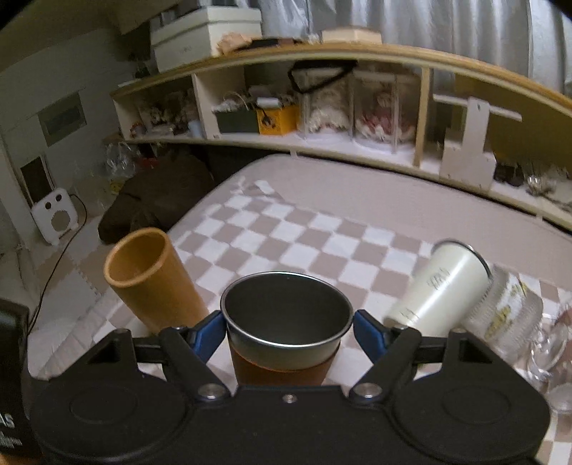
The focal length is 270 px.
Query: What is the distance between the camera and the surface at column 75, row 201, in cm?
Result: roughly 103.5cm
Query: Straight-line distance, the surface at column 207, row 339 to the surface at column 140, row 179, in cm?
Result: roughly 108.3cm
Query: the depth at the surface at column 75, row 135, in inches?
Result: roughly 57.4in
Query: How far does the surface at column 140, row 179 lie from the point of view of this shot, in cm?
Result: roughly 95.6cm
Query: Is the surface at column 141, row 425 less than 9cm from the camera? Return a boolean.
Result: true
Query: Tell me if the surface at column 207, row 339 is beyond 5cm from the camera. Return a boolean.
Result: true
